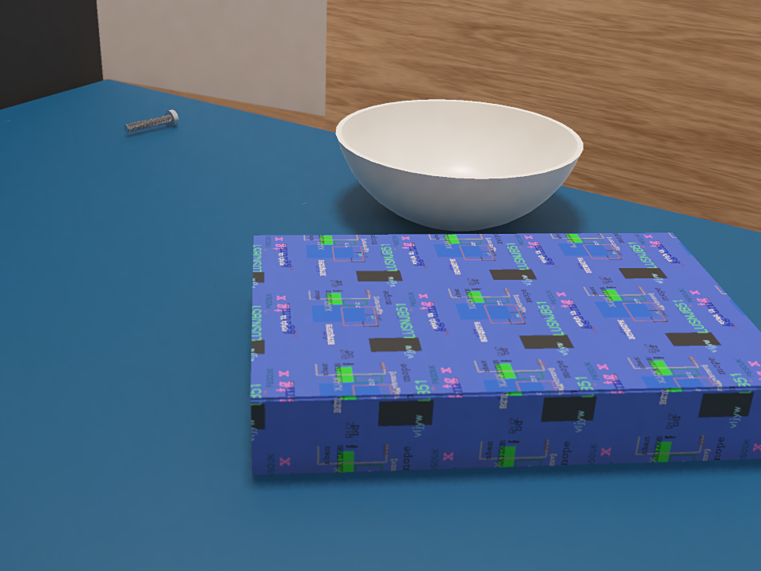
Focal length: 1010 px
<question>From the camera, how far is the bowl at <457, 152> in m? No need to be exact.</question>
<answer>0.63 m</answer>
<question>Under 0.8 m from the camera, the book at <495, 354>? Write 1 for yes and 0 for no.</question>
<answer>1</answer>
<question>what's the real distance the bolt at <154, 122> to the book at <495, 354>
Report lengths in m. No need to be exact.</question>
<answer>0.40 m</answer>
